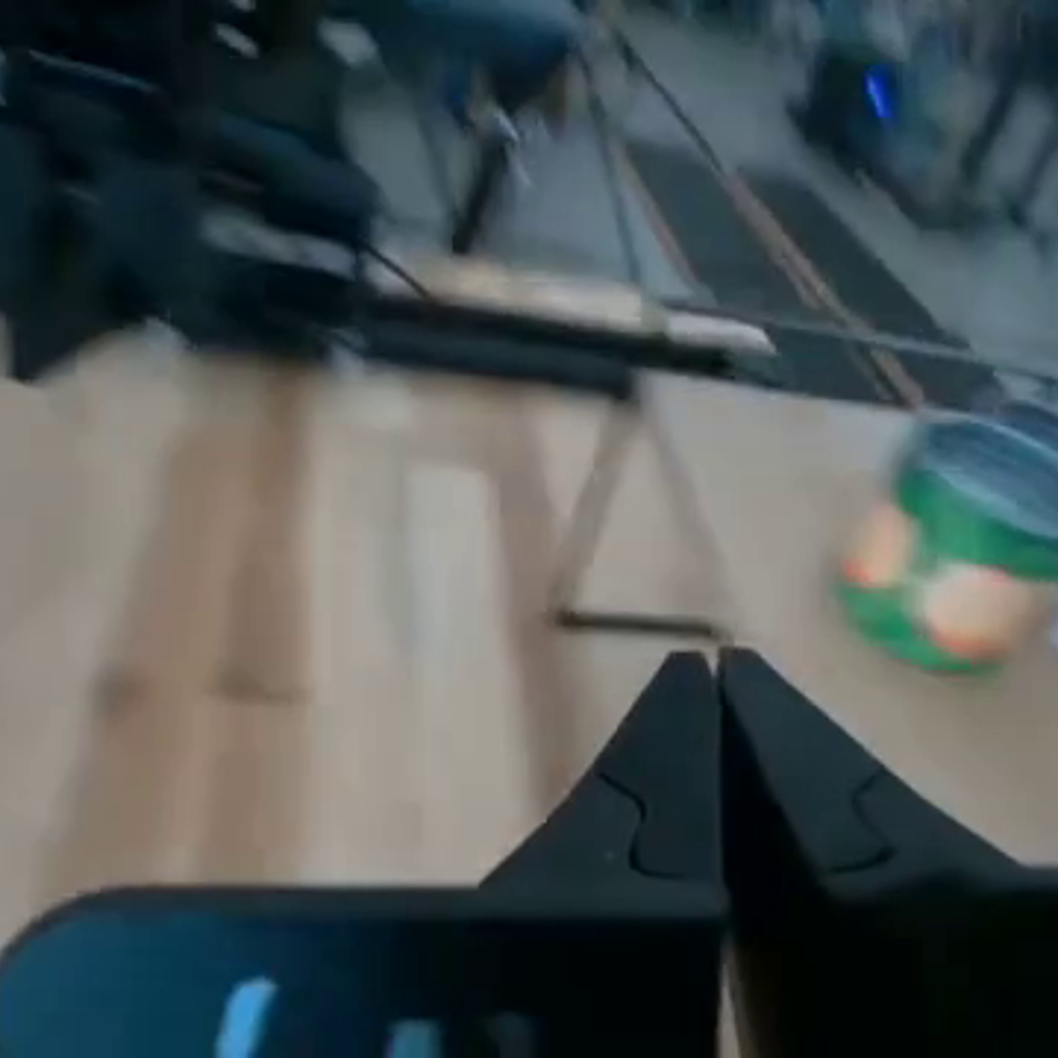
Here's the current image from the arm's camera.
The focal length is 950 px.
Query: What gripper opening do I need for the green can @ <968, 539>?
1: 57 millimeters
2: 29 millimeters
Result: 1
